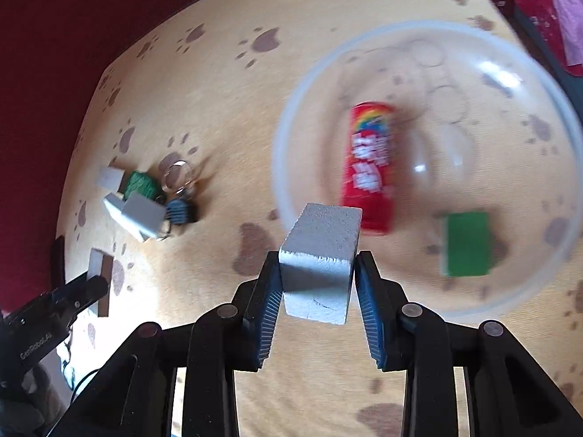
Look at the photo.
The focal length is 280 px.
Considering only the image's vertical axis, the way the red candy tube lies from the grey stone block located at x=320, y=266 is up.
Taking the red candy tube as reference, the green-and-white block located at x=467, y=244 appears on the right side in the photo.
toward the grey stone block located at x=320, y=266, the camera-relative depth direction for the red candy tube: closer
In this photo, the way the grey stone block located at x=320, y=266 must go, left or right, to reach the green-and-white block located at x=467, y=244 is right.
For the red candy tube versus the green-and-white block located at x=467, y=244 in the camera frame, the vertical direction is up.
